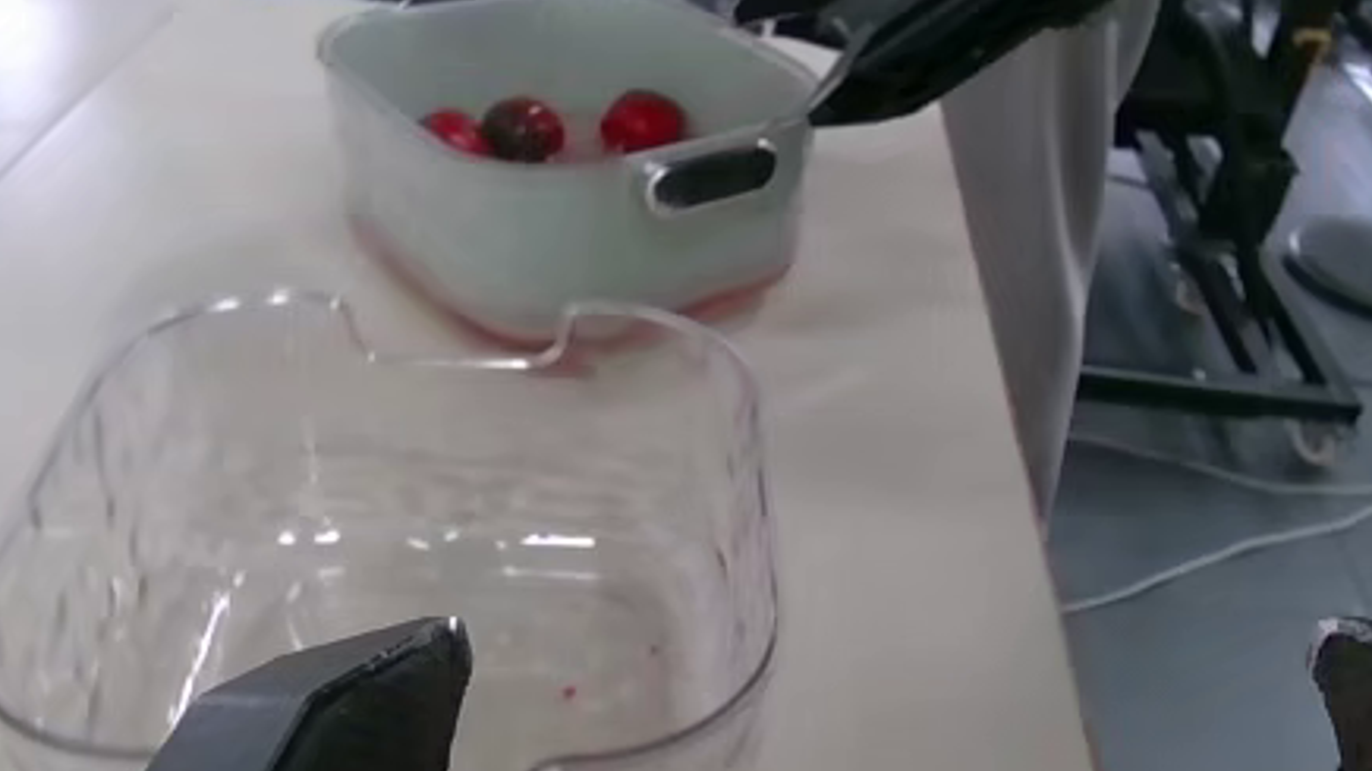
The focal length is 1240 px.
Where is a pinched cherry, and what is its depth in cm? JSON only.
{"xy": [520, 127], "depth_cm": 42.5}
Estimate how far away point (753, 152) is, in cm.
40.3
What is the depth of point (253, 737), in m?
0.071
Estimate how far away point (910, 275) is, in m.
0.507
